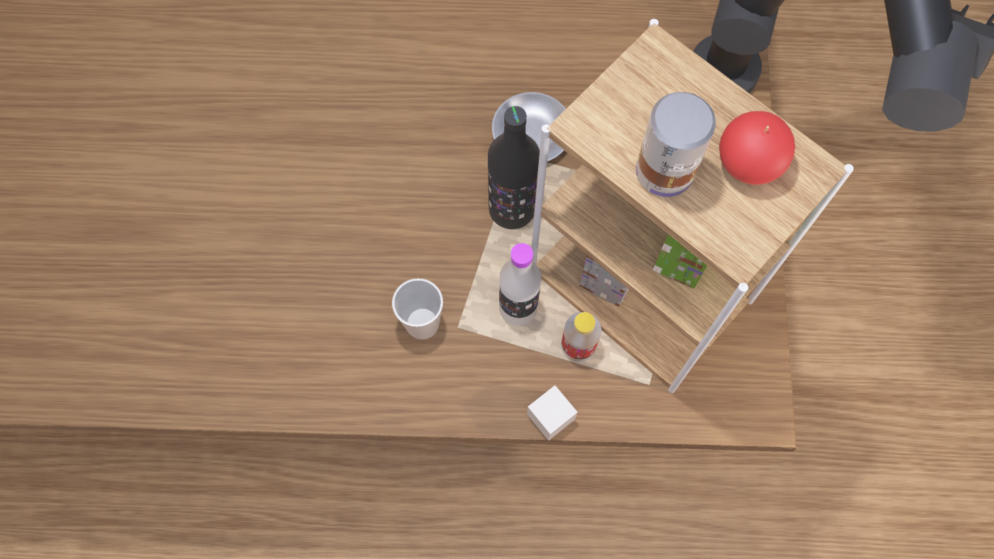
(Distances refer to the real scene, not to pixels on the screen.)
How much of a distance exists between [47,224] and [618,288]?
91.9cm

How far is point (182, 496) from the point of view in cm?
207.1

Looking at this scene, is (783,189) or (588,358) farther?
(588,358)

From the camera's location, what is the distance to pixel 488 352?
1.536 metres

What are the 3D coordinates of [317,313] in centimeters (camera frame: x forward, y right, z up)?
(155.8, -28.1, -5.3)

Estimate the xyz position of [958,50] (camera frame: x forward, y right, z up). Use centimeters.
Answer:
(114.1, 52.8, 26.2)

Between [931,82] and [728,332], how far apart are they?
537 mm

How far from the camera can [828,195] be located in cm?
118.3

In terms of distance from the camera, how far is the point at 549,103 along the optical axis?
5.455 ft

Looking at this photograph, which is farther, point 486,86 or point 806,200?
point 486,86

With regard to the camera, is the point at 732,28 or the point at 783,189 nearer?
the point at 783,189

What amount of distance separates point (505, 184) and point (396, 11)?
0.481m

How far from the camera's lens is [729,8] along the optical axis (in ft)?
4.912

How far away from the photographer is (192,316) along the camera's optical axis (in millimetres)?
1556

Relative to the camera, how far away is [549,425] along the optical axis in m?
1.445

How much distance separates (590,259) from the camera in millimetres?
1434

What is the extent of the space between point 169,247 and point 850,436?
1.426m
